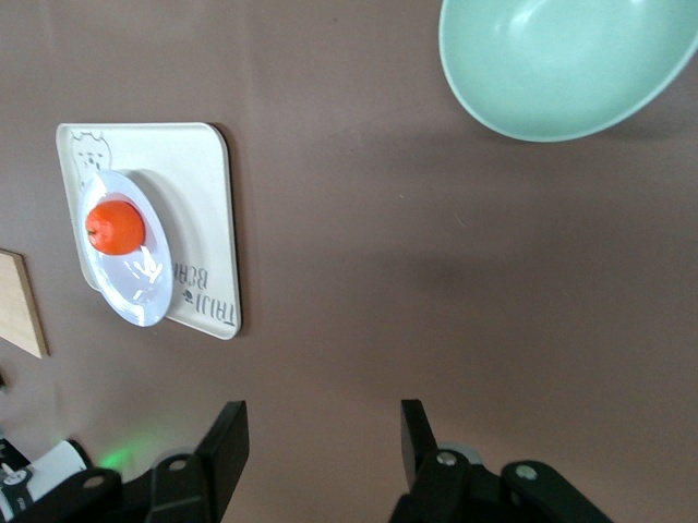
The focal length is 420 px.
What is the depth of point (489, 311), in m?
0.351
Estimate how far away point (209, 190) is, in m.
0.499
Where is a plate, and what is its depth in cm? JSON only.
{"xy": [134, 282], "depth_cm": 65.0}
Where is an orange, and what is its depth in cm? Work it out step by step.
Position in the image: (115, 226)
Edge pixels: (115, 201), (115, 254)
Apparent span = 254 − 201 = 53 px
True span ≈ 7.2 cm
Distance from the camera = focal length × true span ÷ apparent span = 420 × 7.2 ÷ 53 = 57.1 cm
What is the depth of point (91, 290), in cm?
74.9
